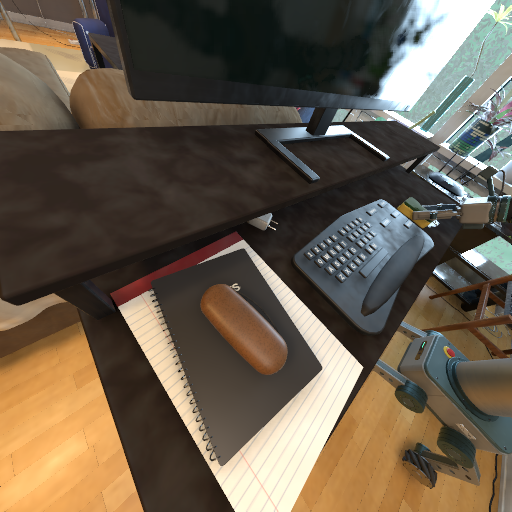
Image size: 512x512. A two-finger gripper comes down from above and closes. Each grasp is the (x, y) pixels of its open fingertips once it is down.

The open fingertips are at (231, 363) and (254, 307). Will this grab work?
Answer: Yes

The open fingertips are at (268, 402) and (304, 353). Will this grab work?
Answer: No

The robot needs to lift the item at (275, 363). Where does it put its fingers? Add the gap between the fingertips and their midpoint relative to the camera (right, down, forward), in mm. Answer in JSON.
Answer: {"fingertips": [[220, 351], [258, 309]], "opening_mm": 70, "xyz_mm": [-19, 92, 233]}

